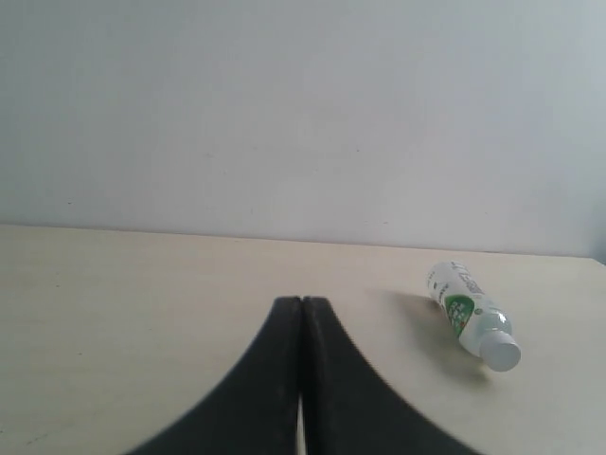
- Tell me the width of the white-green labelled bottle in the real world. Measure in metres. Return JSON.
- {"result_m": 0.057}
